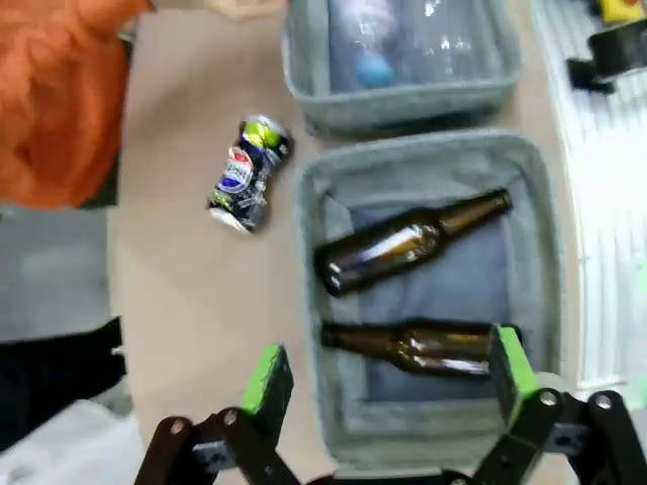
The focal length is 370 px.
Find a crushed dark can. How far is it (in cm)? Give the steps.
Location: (264, 146)
Opposite edges: (228, 224), (273, 121)
Size in the image = √((273 − 228)² + (224 − 121)²) = 112 px
True size ≈ 11.9 cm
Depth = focal length × true size / size in the image = 370 × 11.9 / 112 = 39.3 cm
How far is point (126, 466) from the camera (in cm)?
45.5
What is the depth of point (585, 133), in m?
0.44
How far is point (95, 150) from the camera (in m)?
0.51
